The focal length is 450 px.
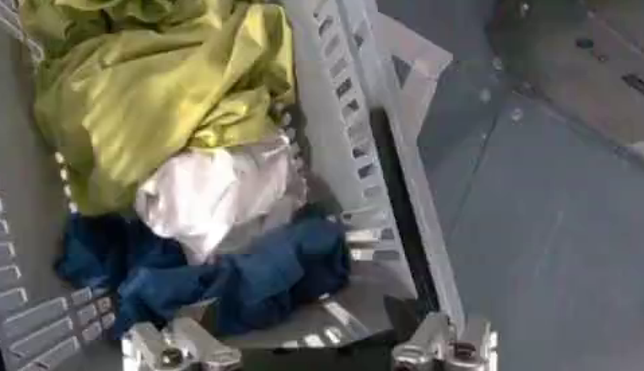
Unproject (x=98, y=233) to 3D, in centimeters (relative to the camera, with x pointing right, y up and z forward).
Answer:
(-19.5, -4.2, 37.1)

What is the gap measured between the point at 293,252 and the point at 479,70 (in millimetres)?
417

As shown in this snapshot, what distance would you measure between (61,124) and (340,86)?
232mm

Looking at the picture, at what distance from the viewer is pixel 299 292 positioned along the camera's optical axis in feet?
1.19

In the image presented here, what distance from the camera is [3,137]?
318 millimetres

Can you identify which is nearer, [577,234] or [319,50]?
[319,50]

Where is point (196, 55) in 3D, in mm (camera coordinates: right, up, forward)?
(-103, 106, 362)

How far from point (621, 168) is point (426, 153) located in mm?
300

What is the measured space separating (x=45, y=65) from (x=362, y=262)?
1.087ft

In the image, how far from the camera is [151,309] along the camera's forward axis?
34.1 centimetres

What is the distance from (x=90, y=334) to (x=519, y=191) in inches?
21.08

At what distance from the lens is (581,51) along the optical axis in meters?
0.56

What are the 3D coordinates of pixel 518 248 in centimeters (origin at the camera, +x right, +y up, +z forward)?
(25.6, -8.3, 59.8)

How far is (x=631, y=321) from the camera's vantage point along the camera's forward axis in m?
0.62

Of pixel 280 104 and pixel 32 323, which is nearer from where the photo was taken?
pixel 32 323

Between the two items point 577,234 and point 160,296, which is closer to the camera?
point 160,296

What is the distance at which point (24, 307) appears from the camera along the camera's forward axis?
0.28 m

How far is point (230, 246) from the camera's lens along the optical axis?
353 mm

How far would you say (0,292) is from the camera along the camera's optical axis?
25.9cm

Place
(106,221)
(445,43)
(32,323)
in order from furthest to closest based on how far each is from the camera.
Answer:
(445,43)
(106,221)
(32,323)

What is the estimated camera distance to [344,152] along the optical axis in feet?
1.21

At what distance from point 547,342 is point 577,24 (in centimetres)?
39.0

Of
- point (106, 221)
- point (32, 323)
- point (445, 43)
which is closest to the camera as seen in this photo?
point (32, 323)
